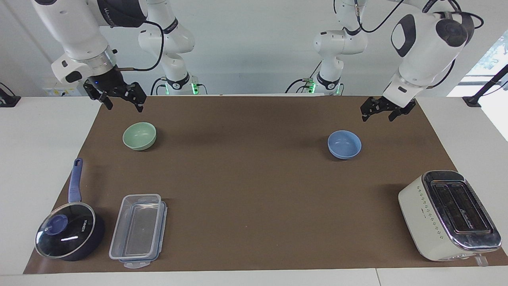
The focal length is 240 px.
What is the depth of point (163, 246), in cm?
81.8
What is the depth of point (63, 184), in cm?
92.6
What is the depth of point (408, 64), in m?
0.599
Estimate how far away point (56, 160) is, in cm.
100.5
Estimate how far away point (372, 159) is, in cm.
103.6
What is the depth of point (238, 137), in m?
1.099
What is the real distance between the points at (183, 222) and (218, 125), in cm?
45.7
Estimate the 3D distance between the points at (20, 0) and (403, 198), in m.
2.241
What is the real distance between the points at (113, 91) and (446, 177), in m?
1.042
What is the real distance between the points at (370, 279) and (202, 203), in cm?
61.7
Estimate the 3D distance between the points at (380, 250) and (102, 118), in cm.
126.9
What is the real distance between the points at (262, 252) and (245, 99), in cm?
72.8
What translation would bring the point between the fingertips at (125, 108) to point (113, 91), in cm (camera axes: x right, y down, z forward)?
0.9, -3.4, -7.9
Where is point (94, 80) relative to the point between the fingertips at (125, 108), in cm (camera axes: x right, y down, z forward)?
0.4, -4.7, -14.9
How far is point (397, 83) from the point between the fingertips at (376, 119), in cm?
20.8
